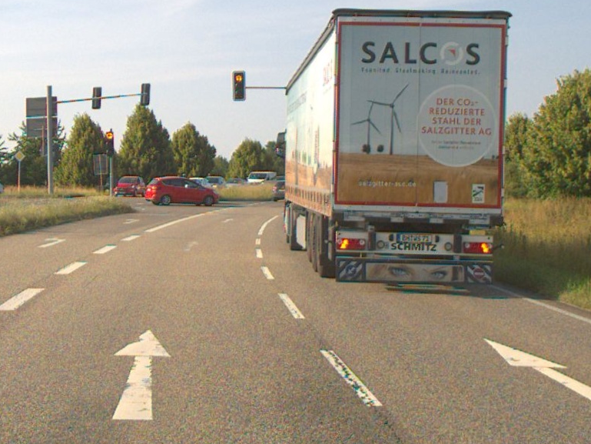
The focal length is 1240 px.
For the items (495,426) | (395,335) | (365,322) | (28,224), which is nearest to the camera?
(495,426)

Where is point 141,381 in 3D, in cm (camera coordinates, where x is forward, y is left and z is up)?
(969, 120, -119)

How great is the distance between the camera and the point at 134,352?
11.3 m

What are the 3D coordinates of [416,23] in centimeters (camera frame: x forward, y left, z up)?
(1846, -175, 277)

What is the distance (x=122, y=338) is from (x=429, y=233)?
32.1ft

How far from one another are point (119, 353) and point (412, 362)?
2616 mm

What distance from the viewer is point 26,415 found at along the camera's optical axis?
824 cm

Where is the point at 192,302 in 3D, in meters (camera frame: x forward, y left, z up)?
(16.24, 1.34, -1.00)

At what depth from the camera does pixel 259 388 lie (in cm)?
952

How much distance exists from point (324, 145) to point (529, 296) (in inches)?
164

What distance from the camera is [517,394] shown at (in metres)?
9.89

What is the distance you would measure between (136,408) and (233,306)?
23.9 feet

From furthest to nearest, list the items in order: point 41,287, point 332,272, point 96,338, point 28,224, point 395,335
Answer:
point 28,224 → point 332,272 → point 41,287 → point 395,335 → point 96,338

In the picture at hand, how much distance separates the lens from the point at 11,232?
113 ft

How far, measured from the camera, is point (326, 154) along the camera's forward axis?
66.7 ft

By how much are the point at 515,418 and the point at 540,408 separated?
0.50 metres

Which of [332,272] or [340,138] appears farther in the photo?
[332,272]

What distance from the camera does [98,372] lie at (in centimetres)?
1013

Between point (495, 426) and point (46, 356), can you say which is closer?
point (495, 426)

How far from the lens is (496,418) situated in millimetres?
8789

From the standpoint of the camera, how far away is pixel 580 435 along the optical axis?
27.3 feet

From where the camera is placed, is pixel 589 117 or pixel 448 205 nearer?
pixel 448 205

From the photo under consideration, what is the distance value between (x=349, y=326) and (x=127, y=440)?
263 inches
